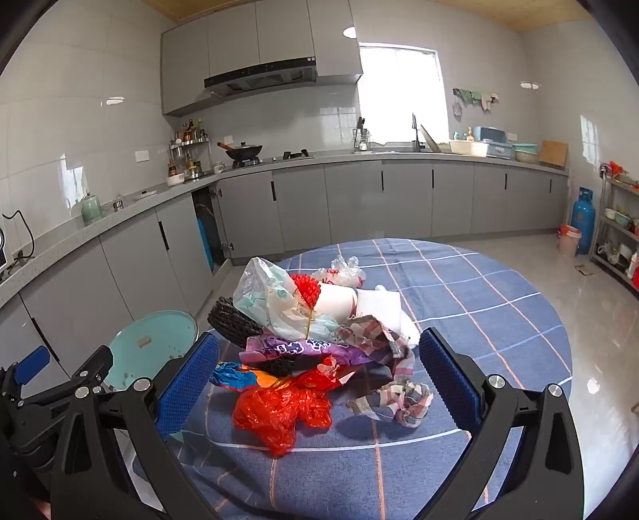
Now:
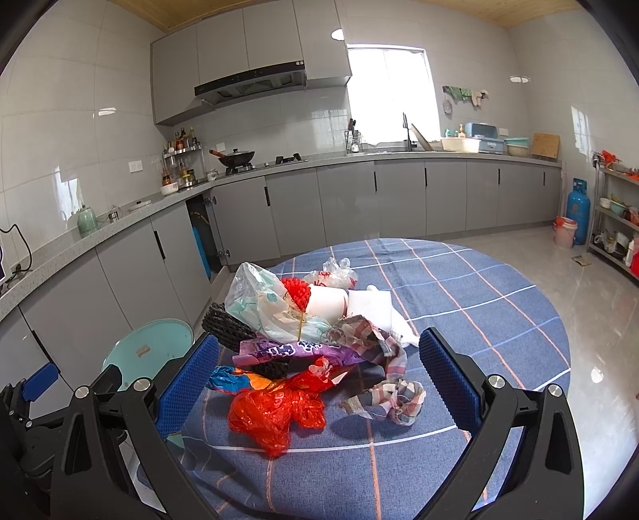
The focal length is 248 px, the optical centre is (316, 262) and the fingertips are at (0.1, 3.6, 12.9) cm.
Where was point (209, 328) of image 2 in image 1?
[215, 322]
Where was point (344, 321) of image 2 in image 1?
[354, 320]
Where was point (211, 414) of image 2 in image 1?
[214, 409]
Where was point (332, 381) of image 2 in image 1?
[340, 380]
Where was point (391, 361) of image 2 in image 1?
[399, 362]
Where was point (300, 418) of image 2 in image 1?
[306, 417]
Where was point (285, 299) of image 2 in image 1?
[294, 296]
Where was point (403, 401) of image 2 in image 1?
[410, 403]
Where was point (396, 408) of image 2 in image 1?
[403, 410]
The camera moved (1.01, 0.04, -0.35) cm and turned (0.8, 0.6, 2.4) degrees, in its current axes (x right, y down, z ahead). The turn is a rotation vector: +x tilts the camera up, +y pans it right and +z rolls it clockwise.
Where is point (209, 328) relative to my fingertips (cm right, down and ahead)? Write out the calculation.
In image 1: (215, 322)
Lens distortion: small
Without the rotation = (215, 322) rotated by (-0.8, -0.6, -2.4) degrees = (214, 330)
Parallax in x = 214 - 209 = 5 px, too small to triangulate
Depth by eye: about 27.6 cm
Right of the camera: about -13.1 cm
Down from the camera: about 8.0 cm
From the fingertips = (right, down, depth) - fingertips = (-13.1, 8.0, 27.6) - (0.1, 3.6, 12.9) = (-13.2, 4.4, 14.7) cm
If I closed now, would that point be between the fingertips? no
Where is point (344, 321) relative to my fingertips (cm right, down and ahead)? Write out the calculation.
In image 1: (354, 320)
Lens distortion: small
Without the rotation = (354, 320) rotated by (-0.8, -0.6, -2.4) degrees = (354, 322)
Parallax in x = 354 - 344 = 10 px
Pixels from centre = 354 - 316 = 38 px
Depth = (focal length * move right - pixels from centre * move ahead) / parallax = (248 * 1.01 - 38 * (-0.35)) / 10 = (250.48 - (-13.3)) / 10 = 263.78 / 10 = 26.4 cm
Right of the camera: about 3.1 cm
Down from the camera: about 6.4 cm
From the fingertips = (right, down, depth) - fingertips = (3.1, 6.4, 26.4) - (0.1, 3.6, 12.9) = (3.0, 2.8, 13.5) cm
If I closed now, would that point be between the fingertips? no
